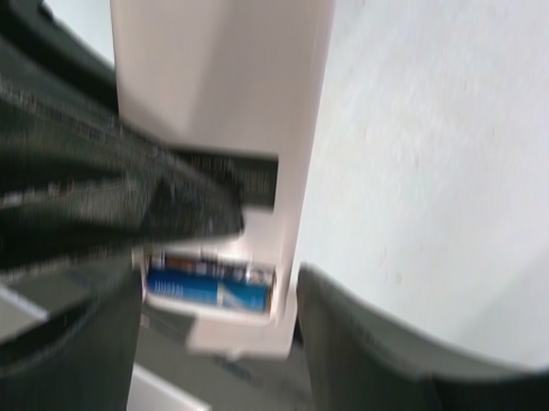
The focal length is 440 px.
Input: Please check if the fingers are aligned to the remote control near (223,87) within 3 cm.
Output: No.
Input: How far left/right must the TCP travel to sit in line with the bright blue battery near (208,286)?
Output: About 0.3 cm to the left.
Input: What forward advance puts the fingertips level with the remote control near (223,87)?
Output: 1.6 cm along the approach axis.
